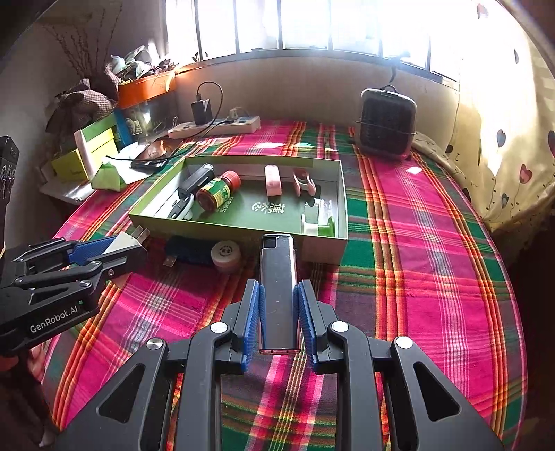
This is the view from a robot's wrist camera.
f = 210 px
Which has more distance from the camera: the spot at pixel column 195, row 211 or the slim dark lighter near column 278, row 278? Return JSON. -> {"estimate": "spot at pixel column 195, row 211"}
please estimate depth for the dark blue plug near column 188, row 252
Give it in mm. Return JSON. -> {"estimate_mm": 196}
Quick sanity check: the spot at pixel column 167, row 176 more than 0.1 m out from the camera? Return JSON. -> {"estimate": true}
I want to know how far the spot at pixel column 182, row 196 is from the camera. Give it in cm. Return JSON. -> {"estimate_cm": 25.7}
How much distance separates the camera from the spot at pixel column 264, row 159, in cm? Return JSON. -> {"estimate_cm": 28.8}
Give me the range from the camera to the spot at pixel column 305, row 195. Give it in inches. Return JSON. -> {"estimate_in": 10.6}
